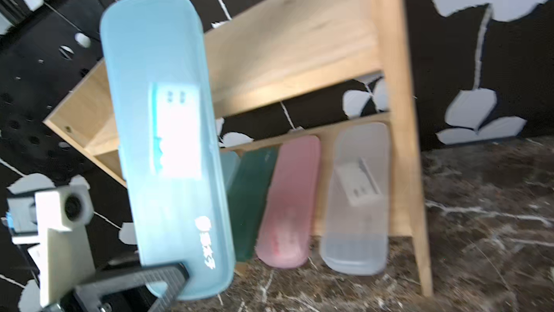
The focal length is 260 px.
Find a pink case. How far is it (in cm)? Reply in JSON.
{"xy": [283, 241], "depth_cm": 35.5}
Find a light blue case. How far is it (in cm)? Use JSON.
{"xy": [150, 26], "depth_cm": 18.5}
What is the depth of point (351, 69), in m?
0.174
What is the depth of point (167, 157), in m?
0.193
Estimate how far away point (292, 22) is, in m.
0.250
